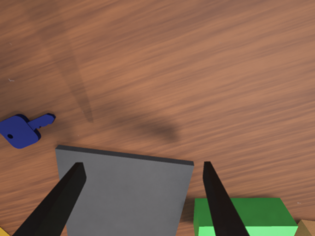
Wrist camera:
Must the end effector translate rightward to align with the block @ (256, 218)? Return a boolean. true
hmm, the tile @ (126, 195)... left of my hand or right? Left, no doubt.
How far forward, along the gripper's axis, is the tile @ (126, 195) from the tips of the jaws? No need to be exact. 3 centimeters or so.
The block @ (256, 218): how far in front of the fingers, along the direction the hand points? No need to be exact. Approx. 1 centimeter.
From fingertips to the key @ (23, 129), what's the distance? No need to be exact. Around 9 centimeters to the key @ (23, 129).
